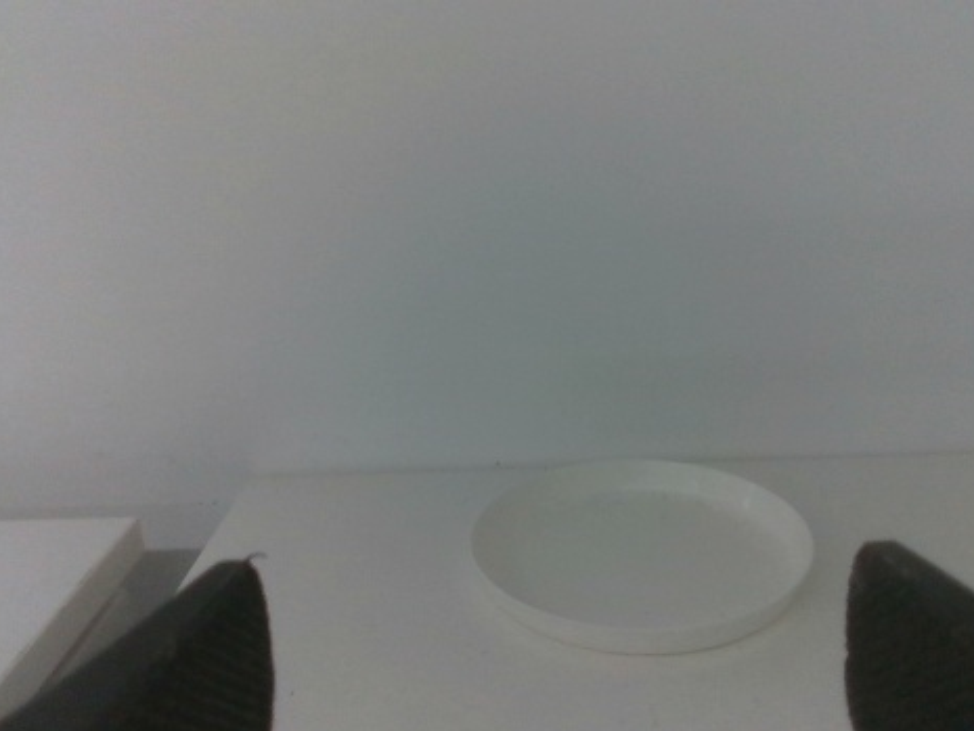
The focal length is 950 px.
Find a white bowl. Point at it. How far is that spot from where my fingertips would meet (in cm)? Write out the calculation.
Where the fingertips would meet: pixel (558, 624), depth: about 11.9 cm
White bowl: pixel (642, 556), depth: about 53.4 cm
Ahead = object depth - fingertip depth = 53.4 - 11.9 = 41.5 cm
Right of the fingertips: about 6.1 cm
Down from the fingertips: about 6.9 cm
Straight-line distance = sqrt(ahead^2 + right^2 + down^2) = sqrt(41.5^2 + 6.1^2 + 6.9^2) = 42.5 cm
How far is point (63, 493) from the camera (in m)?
0.672
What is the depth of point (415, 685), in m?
0.437
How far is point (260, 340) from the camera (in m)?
0.632
